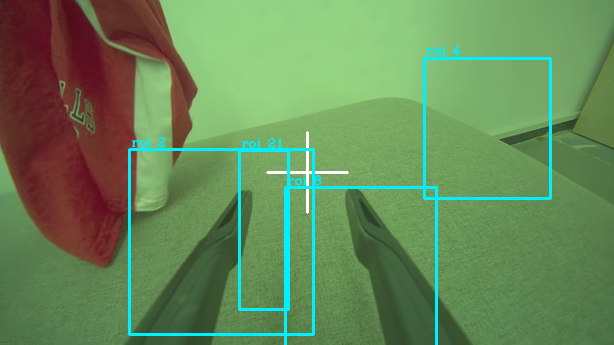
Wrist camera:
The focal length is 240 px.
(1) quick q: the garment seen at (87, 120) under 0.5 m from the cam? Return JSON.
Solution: {"value": true}
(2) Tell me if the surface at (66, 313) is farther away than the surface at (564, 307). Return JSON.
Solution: {"value": true}
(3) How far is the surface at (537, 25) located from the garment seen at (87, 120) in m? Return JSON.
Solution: {"value_m": 0.968}
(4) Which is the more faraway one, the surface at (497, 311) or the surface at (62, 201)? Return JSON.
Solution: {"value": "surface at (62, 201)"}
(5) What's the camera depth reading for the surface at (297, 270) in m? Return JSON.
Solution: {"value_m": 0.188}
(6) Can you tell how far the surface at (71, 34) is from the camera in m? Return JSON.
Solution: {"value_m": 0.175}
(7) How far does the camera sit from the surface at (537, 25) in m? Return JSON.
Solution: {"value_m": 0.588}
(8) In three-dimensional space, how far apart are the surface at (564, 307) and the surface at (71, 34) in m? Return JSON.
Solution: {"value_m": 0.407}
